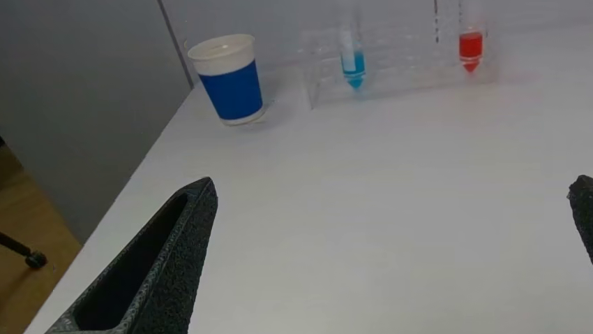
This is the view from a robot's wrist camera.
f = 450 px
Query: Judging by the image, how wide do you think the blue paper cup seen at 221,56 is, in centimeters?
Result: Approx. 6.5 centimeters.
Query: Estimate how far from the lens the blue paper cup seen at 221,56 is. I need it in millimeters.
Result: Approx. 508 millimeters.
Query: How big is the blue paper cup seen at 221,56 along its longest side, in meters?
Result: Approx. 0.113 meters.
